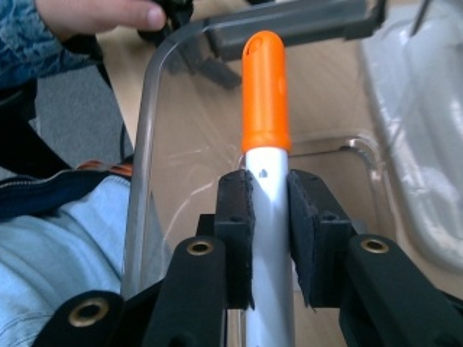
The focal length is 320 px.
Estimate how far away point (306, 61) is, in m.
0.304
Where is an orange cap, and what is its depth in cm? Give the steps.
Location: (264, 68)
Endpoints: (243, 91), (285, 91)
Size in the image = 285 − 243 = 42 px
Actual size ≈ 1.6 cm
Depth = focal length × actual size ÷ size in the image = 320 × 1.6 ÷ 42 = 12.2 cm
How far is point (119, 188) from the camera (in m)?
0.365
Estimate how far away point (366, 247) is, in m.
0.070
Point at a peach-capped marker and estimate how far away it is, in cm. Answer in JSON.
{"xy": [265, 139], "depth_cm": 10.9}
